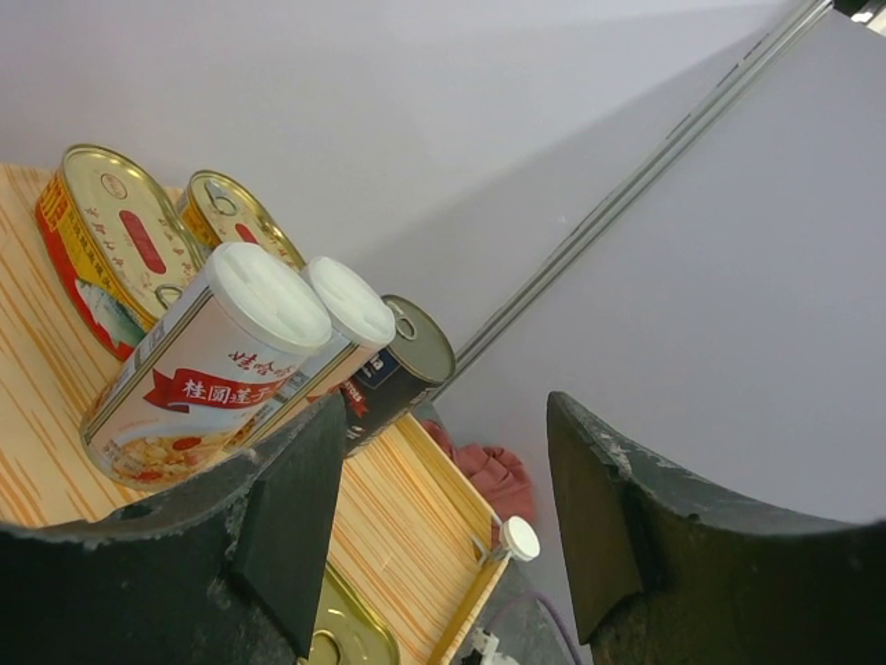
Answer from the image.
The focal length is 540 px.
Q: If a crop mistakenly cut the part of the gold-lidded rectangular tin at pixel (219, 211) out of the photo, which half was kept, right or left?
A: right
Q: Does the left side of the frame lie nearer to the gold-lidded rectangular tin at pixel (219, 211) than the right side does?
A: yes
